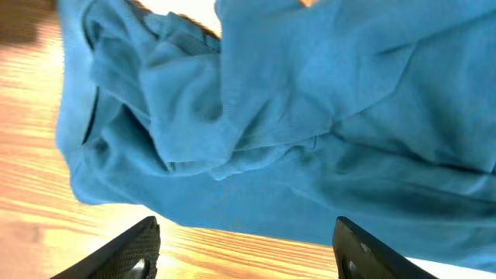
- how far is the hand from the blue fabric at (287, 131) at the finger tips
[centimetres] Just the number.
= 12.9
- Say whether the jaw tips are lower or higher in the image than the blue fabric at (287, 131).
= lower
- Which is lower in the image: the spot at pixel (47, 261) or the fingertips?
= the spot at pixel (47, 261)
